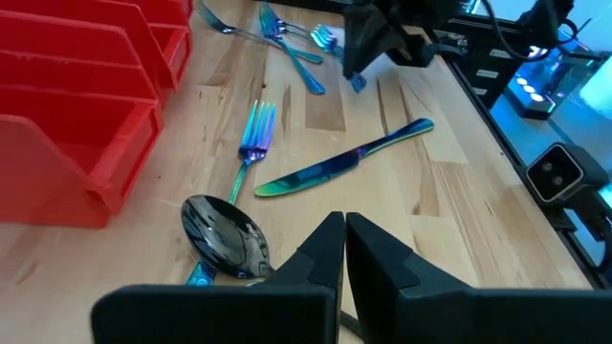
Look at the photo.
How far off is the spot at [6, 162] from whoever took this picture? Report lengths in metres. 0.163
If I'm looking through this camera, how far away is the spot at [480, 248]? Report lengths in metres. 0.260
Guess how far the spot at [184, 257] is from the lens. Report lengths in metres. 0.211
Which lies at a shorter distance from the camera: the spot at [377, 219] or the spot at [553, 100]? spot at [377, 219]
